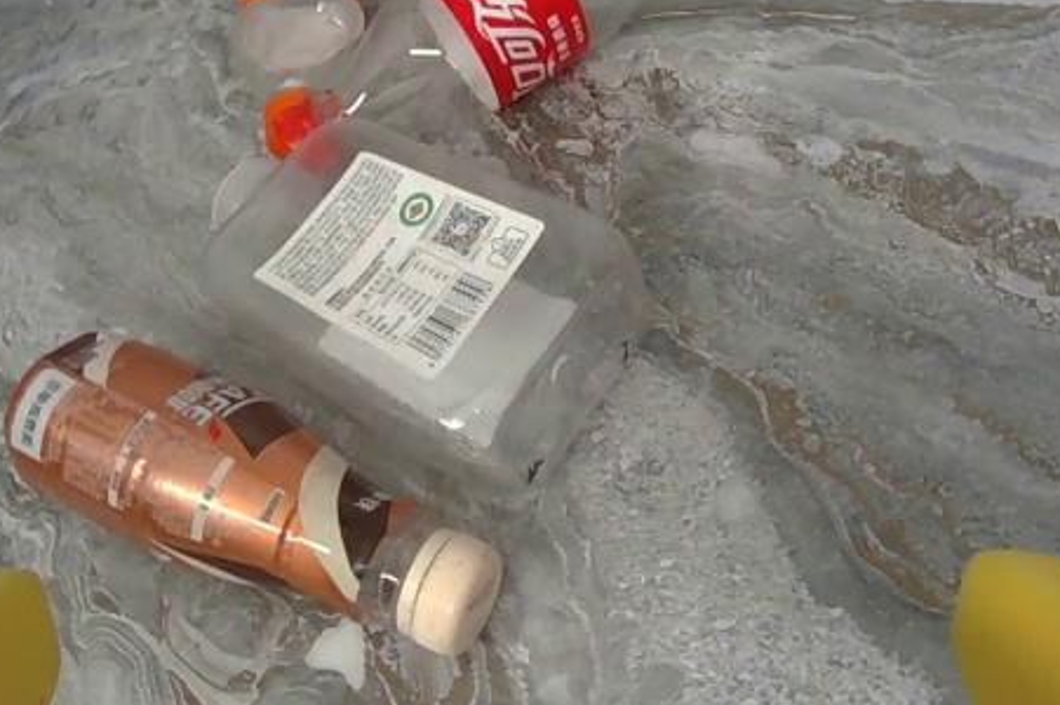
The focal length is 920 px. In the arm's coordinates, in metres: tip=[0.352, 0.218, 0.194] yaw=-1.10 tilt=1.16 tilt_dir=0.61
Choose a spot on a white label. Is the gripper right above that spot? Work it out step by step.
White label: pixel (405, 257)
Where the gripper would land: below the picture
Error right in the picture ~ -0.066 m
Error up in the picture ~ 0.156 m
Picture right, in the arm's axes = (cos(yaw), sin(yaw)) = (cos(-1.10), sin(-1.10)) = (0.454, -0.891)
Picture up, in the arm's axes = (-sin(yaw), cos(yaw)) = (0.891, 0.454)
Move = error right * picture right + error up * picture up = -0.066 * (0.454, -0.891) + 0.156 * (0.891, 0.454) = (0.109, 0.130) m
New position = tip + move = (0.352, 0.218) + (0.109, 0.130) = (0.461, 0.348) m
Length of the move = sqrt(0.109**2 + 0.130**2) = 0.170 m
Lined up (within 0.02 m)? 0.170 >= 0.02, so no
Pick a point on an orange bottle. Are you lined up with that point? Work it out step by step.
Orange bottle: pixel (153, 445)
Where the gripper would land: below the picture
Error right in the picture ~ -0.146 m
Error up in the picture ~ 0.103 m
Picture right, in the arm's axes = (cos(yaw), sin(yaw)) = (cos(-1.10), sin(-1.10)) = (0.454, -0.891)
Picture up, in the arm's axes = (-sin(yaw), cos(yaw)) = (0.891, 0.454)
Move = error right * picture right + error up * picture up = -0.146 * (0.454, -0.891) + 0.103 * (0.891, 0.454) = (0.025, 0.177) m
New position = tip + move = (0.352, 0.218) + (0.025, 0.177) = (0.377, 0.395) m
Length of the move = sqrt(0.025**2 + 0.177**2) = 0.179 m
Lined up (within 0.02 m)? 0.179 >= 0.02, so no
